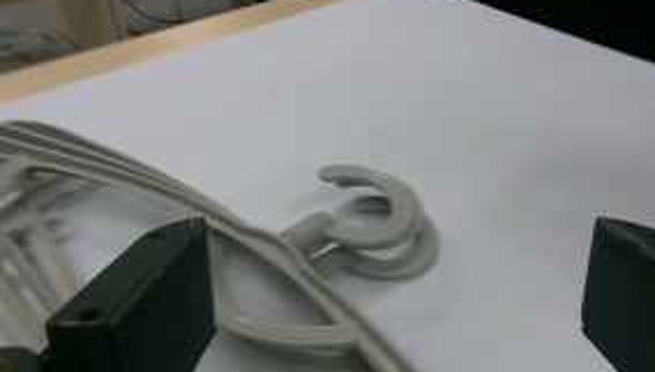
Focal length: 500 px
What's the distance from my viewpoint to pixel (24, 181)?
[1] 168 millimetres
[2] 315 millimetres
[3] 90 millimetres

2

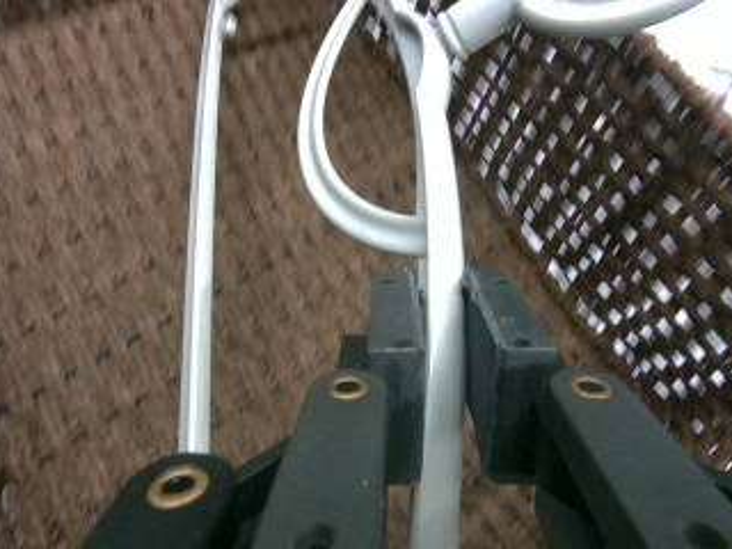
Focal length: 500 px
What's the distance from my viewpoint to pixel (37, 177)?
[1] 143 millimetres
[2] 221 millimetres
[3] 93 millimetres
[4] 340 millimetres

2

